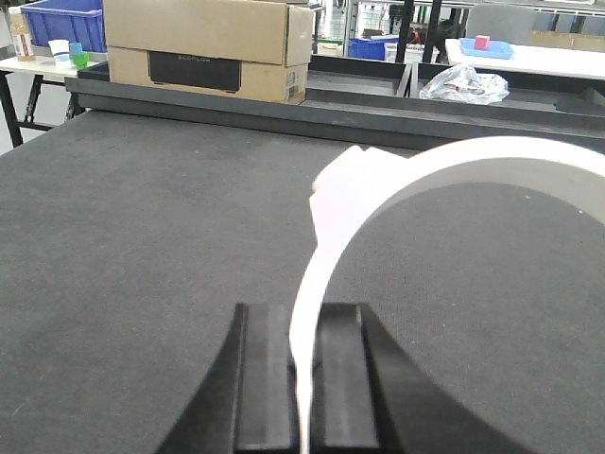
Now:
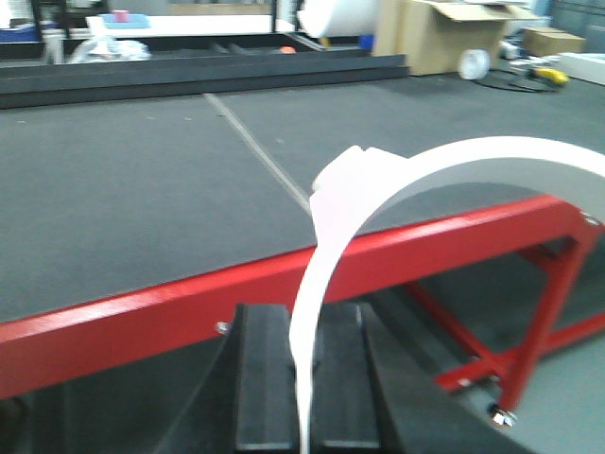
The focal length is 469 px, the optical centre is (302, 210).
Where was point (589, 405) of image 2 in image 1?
out of view
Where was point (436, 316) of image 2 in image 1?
hidden
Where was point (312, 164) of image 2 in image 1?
hidden
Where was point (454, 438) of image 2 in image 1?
on the gripper
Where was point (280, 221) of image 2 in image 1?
hidden
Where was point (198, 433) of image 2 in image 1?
on the gripper
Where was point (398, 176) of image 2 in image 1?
moved
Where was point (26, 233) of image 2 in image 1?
[59, 245]
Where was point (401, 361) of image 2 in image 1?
on the gripper
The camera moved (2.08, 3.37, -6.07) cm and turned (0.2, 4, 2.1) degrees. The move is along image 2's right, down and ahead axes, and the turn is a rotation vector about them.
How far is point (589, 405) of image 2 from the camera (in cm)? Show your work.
Same point in image 1: out of view, so can't triangulate
Depth by eye ~ 140.5 cm
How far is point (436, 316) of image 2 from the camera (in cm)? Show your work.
Same point in image 1: hidden, so can't triangulate
Depth by eye ~ 170.0 cm
